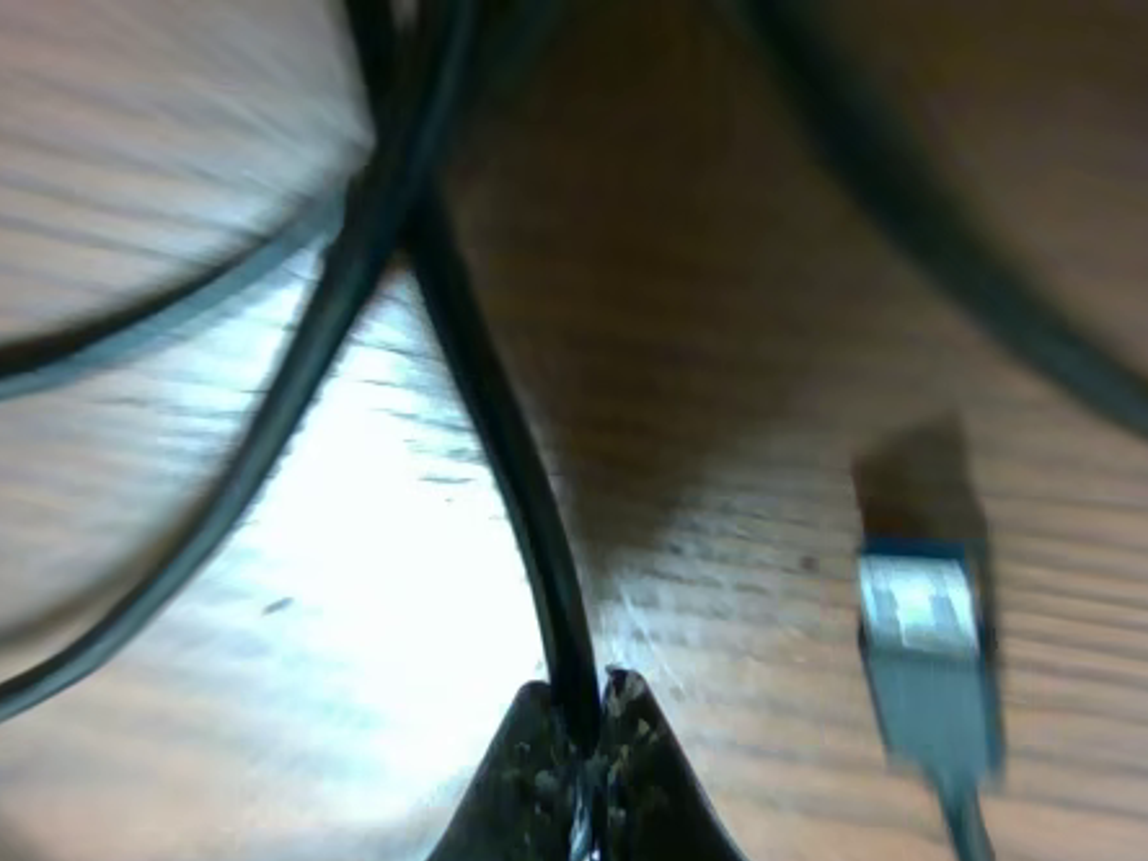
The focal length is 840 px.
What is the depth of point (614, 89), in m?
0.07
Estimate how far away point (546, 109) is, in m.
0.08
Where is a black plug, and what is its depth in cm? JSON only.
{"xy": [924, 632], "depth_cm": 9.9}
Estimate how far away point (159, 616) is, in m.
0.11
